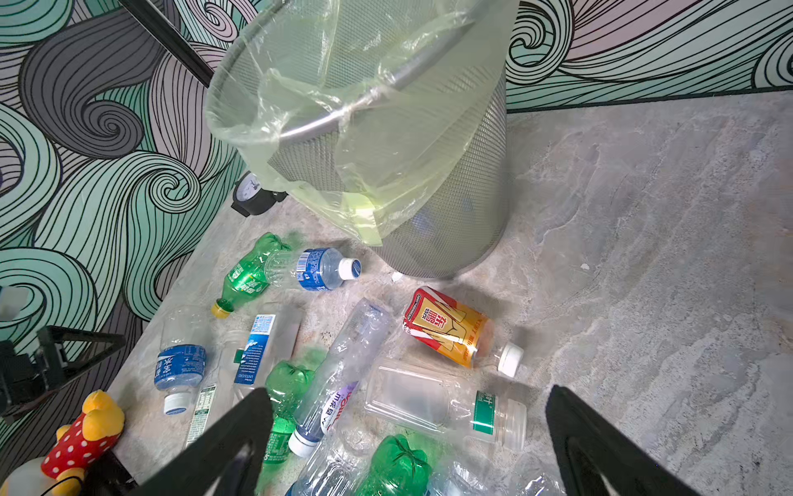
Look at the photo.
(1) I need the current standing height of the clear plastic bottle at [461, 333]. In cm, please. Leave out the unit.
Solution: 5.7
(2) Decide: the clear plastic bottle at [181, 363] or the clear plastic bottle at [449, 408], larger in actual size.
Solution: clear plastic bottle at [181, 363]
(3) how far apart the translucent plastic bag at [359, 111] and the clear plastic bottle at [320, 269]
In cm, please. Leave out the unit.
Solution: 30.0
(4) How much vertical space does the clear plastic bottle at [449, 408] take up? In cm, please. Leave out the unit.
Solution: 6.2
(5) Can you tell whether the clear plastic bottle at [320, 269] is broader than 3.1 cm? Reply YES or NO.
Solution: YES
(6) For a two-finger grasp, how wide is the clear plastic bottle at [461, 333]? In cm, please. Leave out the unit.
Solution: 5.6
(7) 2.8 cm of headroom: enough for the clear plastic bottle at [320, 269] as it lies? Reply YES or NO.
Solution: NO
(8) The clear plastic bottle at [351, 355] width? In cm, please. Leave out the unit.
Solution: 5.2
